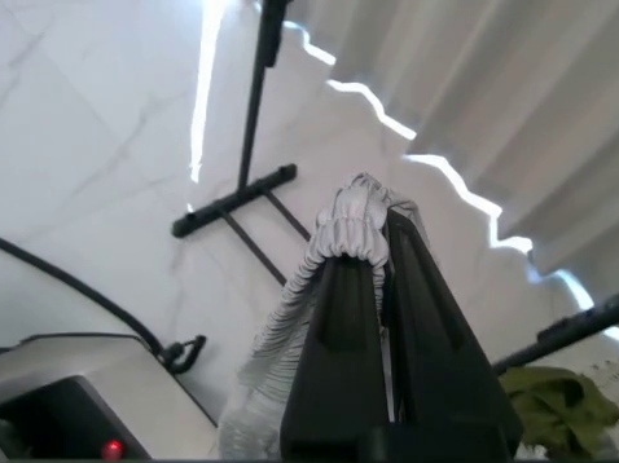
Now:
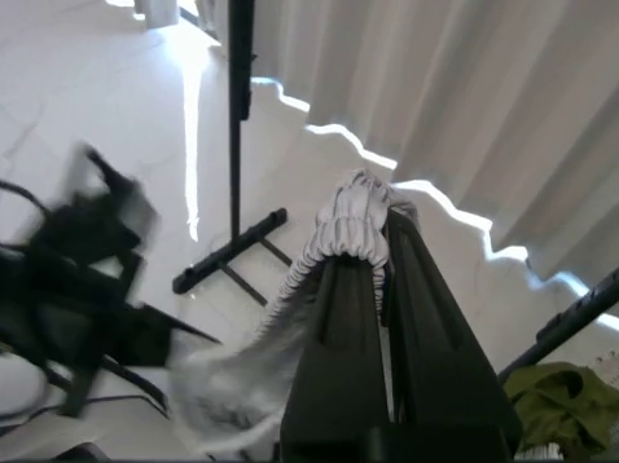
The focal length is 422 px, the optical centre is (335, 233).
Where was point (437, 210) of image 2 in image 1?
[447, 188]
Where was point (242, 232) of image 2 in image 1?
[250, 182]
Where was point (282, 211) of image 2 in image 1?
[292, 167]
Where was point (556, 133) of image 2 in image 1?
[586, 129]
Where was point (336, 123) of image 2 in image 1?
[359, 82]
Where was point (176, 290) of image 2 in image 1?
[175, 233]
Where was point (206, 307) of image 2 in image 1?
[203, 253]
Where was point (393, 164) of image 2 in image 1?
[411, 135]
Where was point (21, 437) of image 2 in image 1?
[11, 361]
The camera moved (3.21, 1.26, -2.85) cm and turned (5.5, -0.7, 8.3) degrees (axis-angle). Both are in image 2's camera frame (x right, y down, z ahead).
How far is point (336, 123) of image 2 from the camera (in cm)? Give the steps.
In image 1: (359, 82)
Lens distortion: small
With the camera's turn undone = (359, 82) rotated by (-5.5, 0.7, -8.3) degrees = (345, 124)
Disparity in x = 345 − 336 = 9 px, too small to triangulate
Depth ≈ 168.4 cm
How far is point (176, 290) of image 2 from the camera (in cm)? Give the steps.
In image 1: (175, 233)
Lens distortion: small
With the camera's turn undone = (175, 233) rotated by (-5.5, 0.7, -8.3) degrees = (184, 296)
Disparity in x = 184 − 176 = 8 px, too small to triangulate
Depth ≈ 110.6 cm
